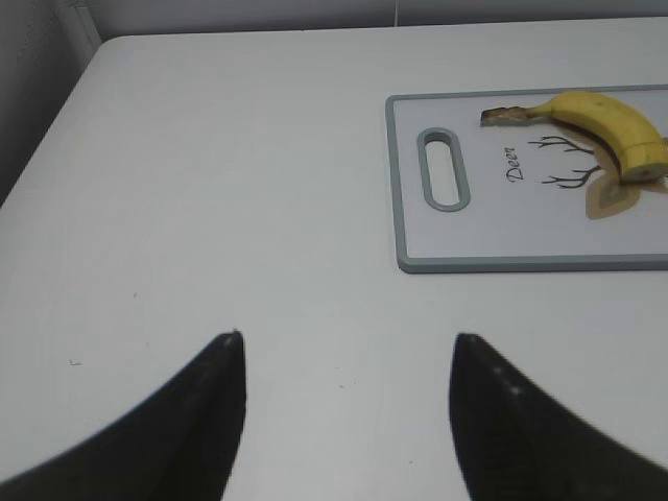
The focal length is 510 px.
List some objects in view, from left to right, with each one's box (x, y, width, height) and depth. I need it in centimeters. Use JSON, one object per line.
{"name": "gray cutting board", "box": [386, 87, 282, 186], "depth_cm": 44.3}
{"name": "yellow banana", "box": [481, 91, 187, 92], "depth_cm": 43.3}

